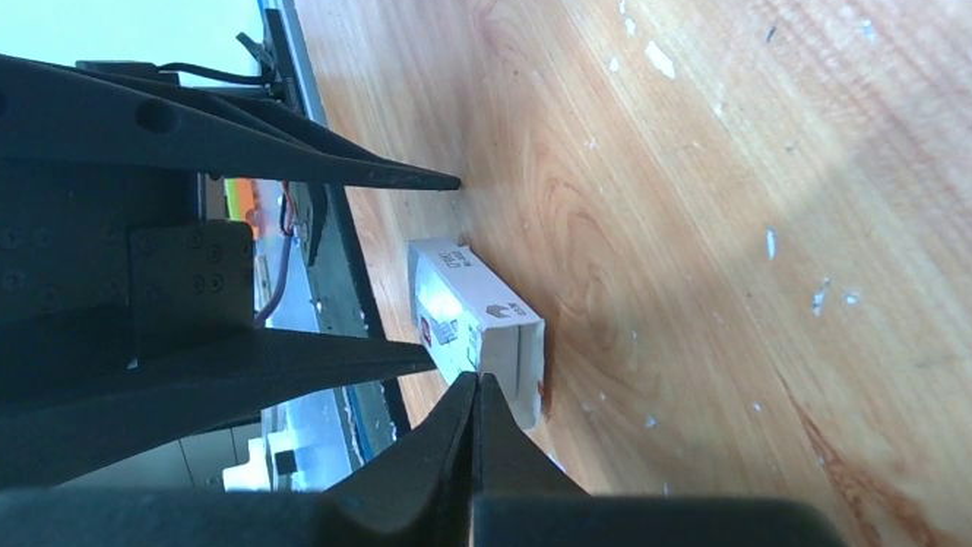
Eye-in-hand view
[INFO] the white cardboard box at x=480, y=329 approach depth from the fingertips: 9 millimetres
